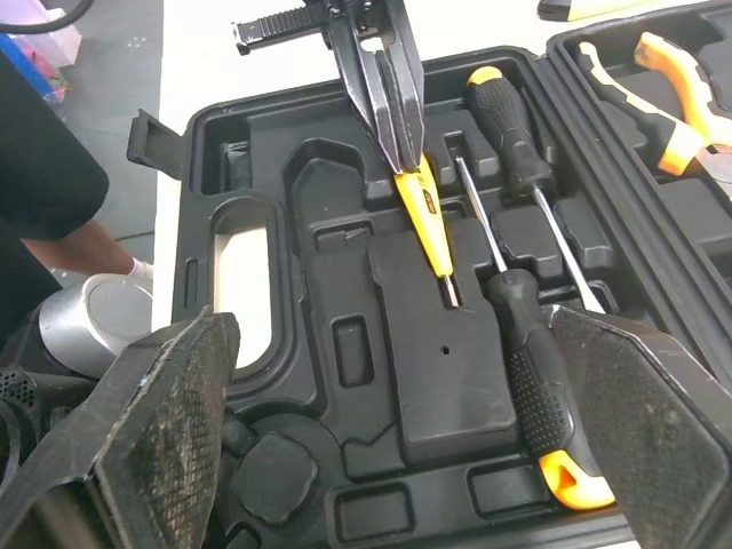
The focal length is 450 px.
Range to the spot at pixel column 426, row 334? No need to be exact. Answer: 0.17m
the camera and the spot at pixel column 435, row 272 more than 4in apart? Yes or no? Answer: Yes
